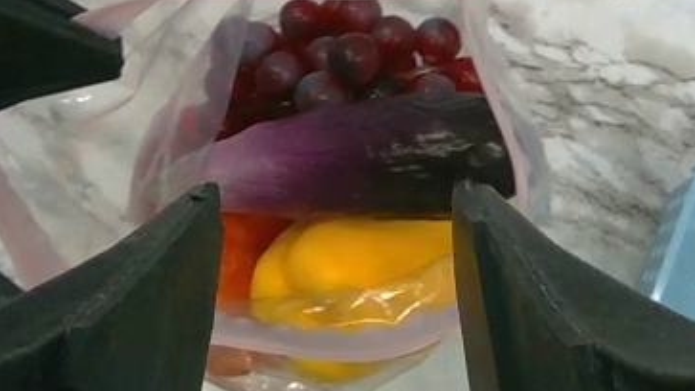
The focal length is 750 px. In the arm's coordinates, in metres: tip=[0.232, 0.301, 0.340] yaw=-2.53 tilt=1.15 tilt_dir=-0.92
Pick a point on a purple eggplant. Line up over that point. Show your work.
Purple eggplant: at (364, 154)
Where the gripper would land: (386, 254)
Error right in the picture ≈ -0.005 m
Error up in the picture ≈ 0.031 m
Picture right, in the arm's axes = (cos(yaw), sin(yaw)) = (cos(-2.53), sin(-2.53)) = (-0.819, -0.574)
Picture up, in the arm's axes = (-sin(yaw), cos(yaw)) = (0.574, -0.819)
Move = error right · picture right + error up · picture up = -0.005 · (-0.819, -0.574) + 0.031 · (0.574, -0.819) = (0.022, -0.023) m
Target = tip + move = (0.232, 0.301) + (0.022, -0.023) = (0.254, 0.278) m
Distance to move = √(0.022² + (-0.023)²) = 0.032 m
Lined up already (within 0.02 m)? 0.032 ≥ 0.02, so no
